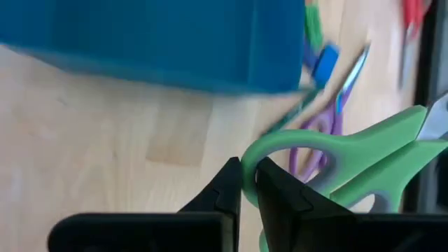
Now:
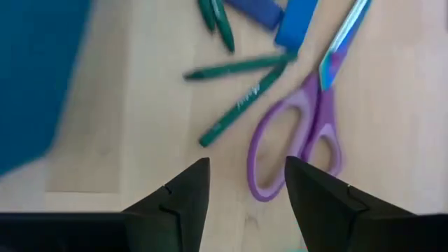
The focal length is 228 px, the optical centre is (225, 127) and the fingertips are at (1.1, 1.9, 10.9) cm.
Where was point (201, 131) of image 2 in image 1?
[261, 129]
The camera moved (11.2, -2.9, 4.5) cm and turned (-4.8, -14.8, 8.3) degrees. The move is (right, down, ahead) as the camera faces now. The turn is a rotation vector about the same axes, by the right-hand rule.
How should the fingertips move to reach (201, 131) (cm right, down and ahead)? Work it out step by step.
Match in image 1: (261, 129)
Lens distortion: small
Without the rotation = (261, 129) rotated by (4.8, 14.8, -8.3) degrees = (324, 99)
Disparity in x = 324 - 201 = 123 px
Pixels from centre = 324 - 225 = 99 px
Depth = (focal length * move right - pixels from centre * move ahead) / disparity = (228 * 11.2 - 99 * 4.5) / 123 = (2553.6 - 445.5) / 123 = 2108.1 / 123 = 17.1 cm
Right of the camera = (x - centre x) * depth / focal length = (201 - 225) * 17.1 / 228 = -1.8 cm
Down from the camera = (y - centre y) * depth / focal length = (131 - 127) * 17.1 / 228 = 0.3 cm
From the fingertips = (right, down, depth) - fingertips = (-1.8, 0.3, 17.1) - (1.1, 1.9, 10.9) = (-2.9, -1.6, 6.2) cm
Between the fingers? no
